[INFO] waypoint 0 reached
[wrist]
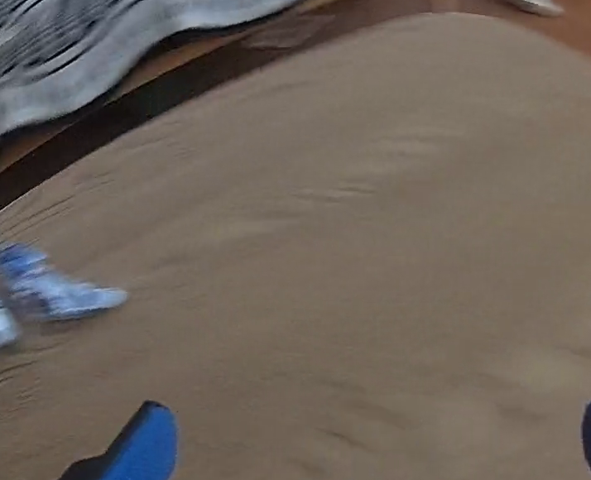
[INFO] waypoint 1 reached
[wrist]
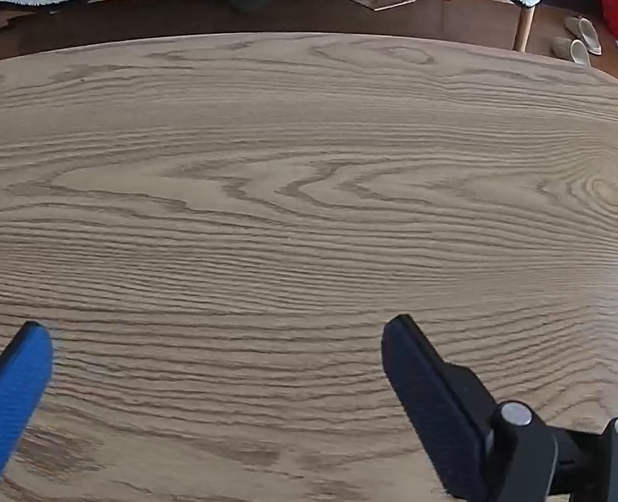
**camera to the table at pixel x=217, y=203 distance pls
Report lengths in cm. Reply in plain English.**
Roughly 26.0 cm from the viewpoint.

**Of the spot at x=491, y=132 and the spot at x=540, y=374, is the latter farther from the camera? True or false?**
false

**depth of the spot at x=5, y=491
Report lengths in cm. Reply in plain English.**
It's roughly 14.9 cm from the lens.

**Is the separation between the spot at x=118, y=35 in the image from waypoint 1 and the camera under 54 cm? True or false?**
false

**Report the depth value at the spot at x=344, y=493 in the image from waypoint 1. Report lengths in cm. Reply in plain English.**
About 17.3 cm from the camera.

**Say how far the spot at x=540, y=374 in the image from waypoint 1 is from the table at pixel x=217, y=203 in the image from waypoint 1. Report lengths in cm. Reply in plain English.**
roughly 21.1 cm

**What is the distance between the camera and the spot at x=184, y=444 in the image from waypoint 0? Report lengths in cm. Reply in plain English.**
The camera is 22.8 cm from the spot at x=184, y=444 in the image from waypoint 0.

